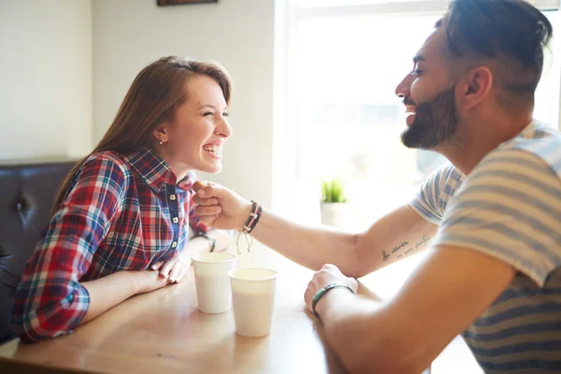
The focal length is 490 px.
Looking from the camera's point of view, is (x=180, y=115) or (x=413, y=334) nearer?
(x=413, y=334)

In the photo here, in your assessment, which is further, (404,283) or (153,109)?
(153,109)

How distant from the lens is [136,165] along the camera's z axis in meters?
1.36

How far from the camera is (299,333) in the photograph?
101cm

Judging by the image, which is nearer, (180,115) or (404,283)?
(404,283)

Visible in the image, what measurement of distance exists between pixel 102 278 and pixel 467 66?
959 millimetres

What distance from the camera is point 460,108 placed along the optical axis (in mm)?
1034

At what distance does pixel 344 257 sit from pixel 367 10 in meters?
1.46

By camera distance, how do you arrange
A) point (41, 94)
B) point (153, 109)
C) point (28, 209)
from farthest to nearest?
point (41, 94) > point (28, 209) > point (153, 109)

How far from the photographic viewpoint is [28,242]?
69.7 inches

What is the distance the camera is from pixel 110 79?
8.20 ft

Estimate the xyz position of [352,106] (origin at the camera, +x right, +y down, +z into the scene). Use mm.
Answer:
(370, -419, 2535)

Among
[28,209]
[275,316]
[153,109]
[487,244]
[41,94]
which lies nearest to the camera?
[487,244]

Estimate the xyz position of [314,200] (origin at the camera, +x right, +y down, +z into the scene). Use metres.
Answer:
(0.18, 0.07, 2.58)

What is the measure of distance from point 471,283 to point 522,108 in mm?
420

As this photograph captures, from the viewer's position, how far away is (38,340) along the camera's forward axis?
36.5 inches

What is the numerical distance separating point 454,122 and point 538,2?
1.57 meters

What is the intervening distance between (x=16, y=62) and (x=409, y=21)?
1.80m

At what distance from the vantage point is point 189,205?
1.68 metres

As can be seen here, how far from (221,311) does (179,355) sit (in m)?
0.25

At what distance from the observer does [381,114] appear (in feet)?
8.22

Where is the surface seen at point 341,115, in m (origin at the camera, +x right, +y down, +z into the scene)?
(0.32, -0.37, 2.55)

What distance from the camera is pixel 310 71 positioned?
2562mm
